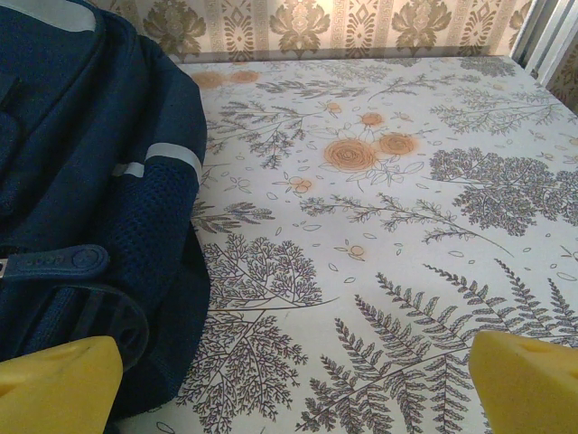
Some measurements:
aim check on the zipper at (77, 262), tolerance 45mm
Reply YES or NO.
NO.
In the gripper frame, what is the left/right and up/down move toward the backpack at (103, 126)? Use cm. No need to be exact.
You'd move 10cm to the left and 4cm up.
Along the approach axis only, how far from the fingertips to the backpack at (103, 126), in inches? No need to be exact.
Around 4in forward.
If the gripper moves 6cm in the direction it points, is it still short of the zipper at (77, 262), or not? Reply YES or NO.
NO.
